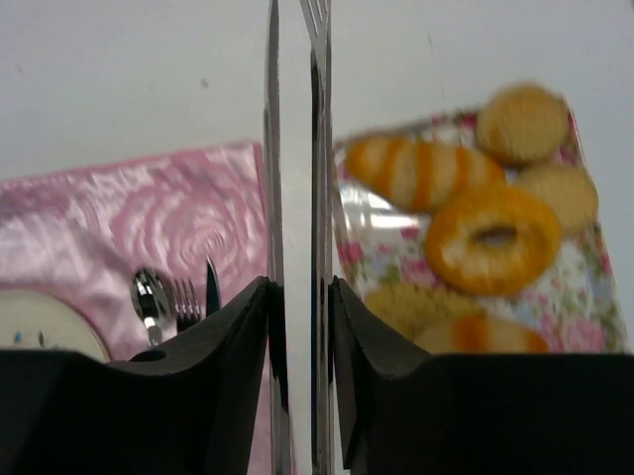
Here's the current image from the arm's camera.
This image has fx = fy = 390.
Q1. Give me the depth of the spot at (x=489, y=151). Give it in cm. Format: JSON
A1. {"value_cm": 31.3}

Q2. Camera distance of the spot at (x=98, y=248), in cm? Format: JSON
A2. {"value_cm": 37.7}

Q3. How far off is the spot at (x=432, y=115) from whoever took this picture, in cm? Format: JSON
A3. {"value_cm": 34.6}

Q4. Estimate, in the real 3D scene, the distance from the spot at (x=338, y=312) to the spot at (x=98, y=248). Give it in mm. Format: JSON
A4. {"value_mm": 343}

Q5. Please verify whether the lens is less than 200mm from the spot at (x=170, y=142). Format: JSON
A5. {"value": false}

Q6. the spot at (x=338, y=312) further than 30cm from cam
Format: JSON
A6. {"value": false}

